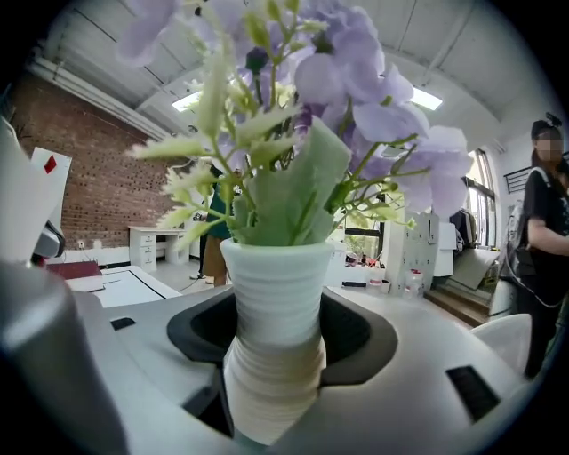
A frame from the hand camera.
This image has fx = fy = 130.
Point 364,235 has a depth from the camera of 2.6 metres.
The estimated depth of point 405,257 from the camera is 1.7 metres.
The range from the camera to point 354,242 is 2.6 metres.
